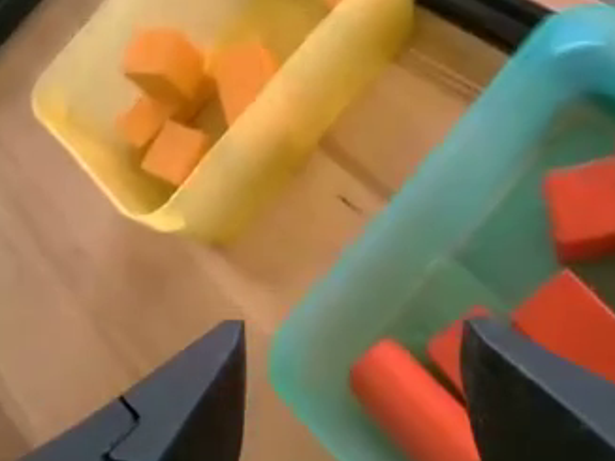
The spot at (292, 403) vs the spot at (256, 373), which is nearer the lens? The spot at (292, 403)
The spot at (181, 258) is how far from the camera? 34.1 cm
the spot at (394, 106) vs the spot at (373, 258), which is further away The spot at (394, 106)
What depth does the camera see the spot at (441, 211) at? 26.4 cm
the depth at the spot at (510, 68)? 23.6 cm
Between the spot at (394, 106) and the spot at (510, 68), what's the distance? 9.4 cm
